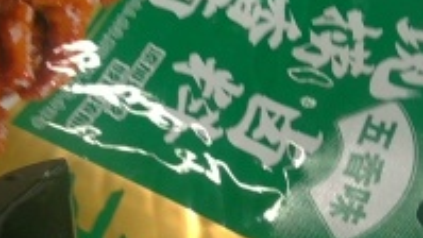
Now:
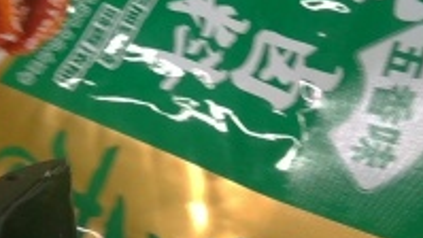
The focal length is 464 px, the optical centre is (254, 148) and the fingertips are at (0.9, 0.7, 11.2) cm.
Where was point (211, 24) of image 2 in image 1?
[210, 86]
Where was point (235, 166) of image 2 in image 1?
[227, 214]
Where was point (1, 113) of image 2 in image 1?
[13, 153]
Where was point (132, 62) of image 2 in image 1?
[137, 115]
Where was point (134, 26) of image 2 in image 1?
[141, 83]
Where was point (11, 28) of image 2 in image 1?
[25, 75]
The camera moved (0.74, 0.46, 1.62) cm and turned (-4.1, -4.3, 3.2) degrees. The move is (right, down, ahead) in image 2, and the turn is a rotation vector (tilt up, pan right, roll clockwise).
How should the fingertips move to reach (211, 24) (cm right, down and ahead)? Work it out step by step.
Same point in image 1: (210, 86)
Lens distortion: small
Without the rotation = (210, 86) rotated by (4.1, 4.3, -3.2) degrees = (240, 54)
Shift in y = 54 − 24 = 30 px
Pixels from centre = 54 − 148 = -94 px
Depth = (focal length × move down − pixels from centre × move ahead) / shift = (464 × 0.46 − (-94) × 1.62) / 30 = (213.44 − (-152.28)) / 30 = 365.72 / 30 = 12.2 cm
Right of the camera = (x − centre x) × depth / focal length = (211 − 254) × 12.2 / 464 = -1.1 cm
Down from the camera = (y − centre y) × depth / focal length = (24 − 148) × 12.2 / 464 = -3.3 cm
From the fingertips = (right, down, depth) − fingertips = (-1.1, -3.3, 12.2) − (0.9, 0.7, 11.2) = (-2.0, -4.0, 1.0) cm
Between the fingers? no
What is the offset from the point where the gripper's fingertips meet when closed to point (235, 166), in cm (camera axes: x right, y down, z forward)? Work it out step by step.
Same point in image 1: (227, 214)
Lens distortion: small
Without the rotation = (227, 214) rotated by (4.1, 4.3, -3.2) degrees = (265, 181)
Shift in x = 265 − 235 = 30 px
Pixels from centre = 265 − 254 = 11 px
Depth = (focal length × move right − pixels from centre × move ahead) / shift = (464 × 0.74 − 11 × 1.62) / 30 = (343.36 − 17.82) / 30 = 325.54 / 30 = 10.9 cm
Right of the camera = (x − centre x) × depth / focal length = (235 − 254) × 10.9 / 464 = -0.4 cm
Down from the camera = (y − centre y) × depth / focal length = (166 − 148) × 10.9 / 464 = 0.4 cm
From the fingertips = (right, down, depth) − fingertips = (-0.4, 0.4, 10.9) − (0.9, 0.7, 11.2) = (-1.3, -0.3, -0.3) cm
Between the fingers? yes
